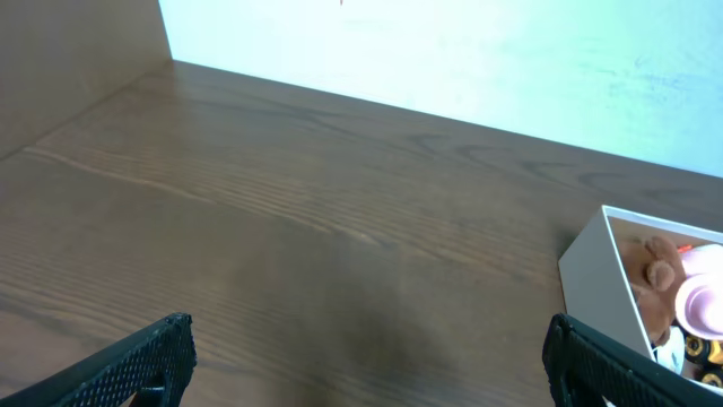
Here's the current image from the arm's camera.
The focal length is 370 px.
**How far is the brown plush toy from my fingertips in cm? Reply in plain English.**
Around 38.2 cm to the brown plush toy.

